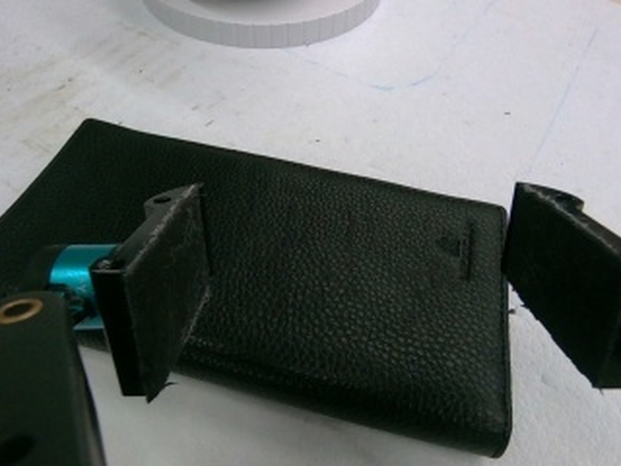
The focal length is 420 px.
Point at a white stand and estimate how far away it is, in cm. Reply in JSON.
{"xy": [239, 24], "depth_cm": 24.4}
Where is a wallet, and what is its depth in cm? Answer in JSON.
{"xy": [350, 325], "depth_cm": 13.4}
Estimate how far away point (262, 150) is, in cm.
20.3
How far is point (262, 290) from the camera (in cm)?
14.0
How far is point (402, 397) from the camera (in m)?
0.122
